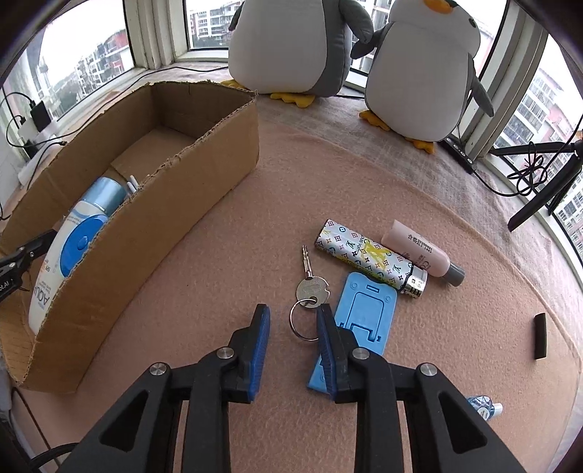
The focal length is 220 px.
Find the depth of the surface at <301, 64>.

about 19.7 cm

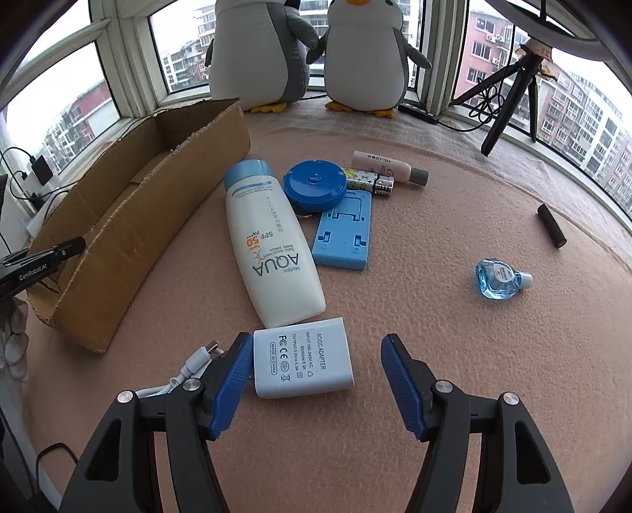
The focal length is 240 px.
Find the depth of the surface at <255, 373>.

about 10.6 cm

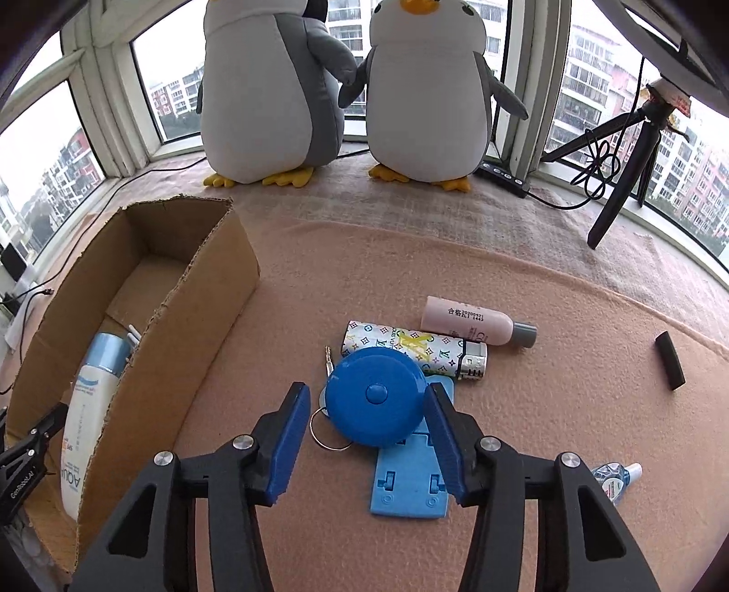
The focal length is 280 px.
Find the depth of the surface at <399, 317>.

about 17.4 cm

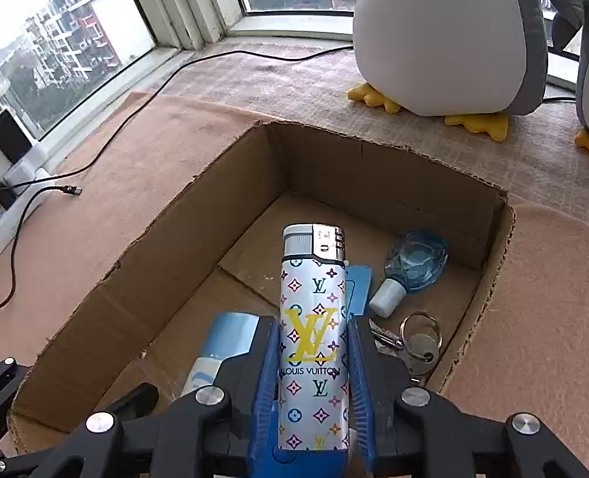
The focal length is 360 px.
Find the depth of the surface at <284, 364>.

about 10.7 cm

